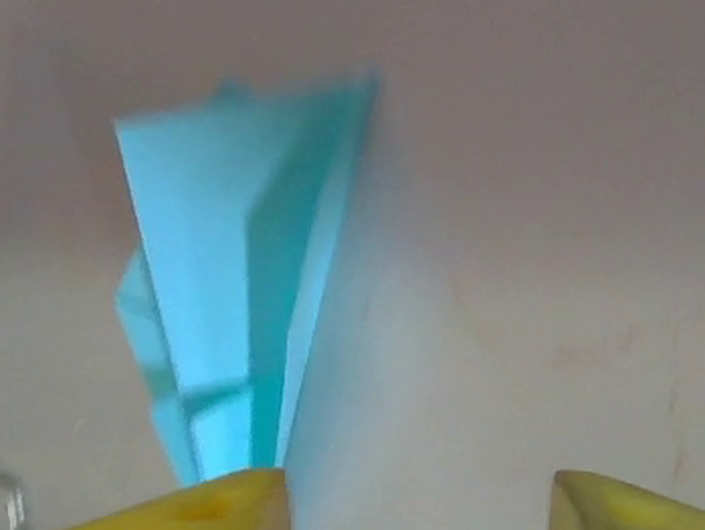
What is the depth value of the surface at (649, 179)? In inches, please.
8.3 inches.
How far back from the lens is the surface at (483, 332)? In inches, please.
9.7 inches.
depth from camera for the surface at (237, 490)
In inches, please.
3.4 inches.
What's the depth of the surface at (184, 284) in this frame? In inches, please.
10.7 inches.
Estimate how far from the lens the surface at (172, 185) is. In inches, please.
10.4 inches.
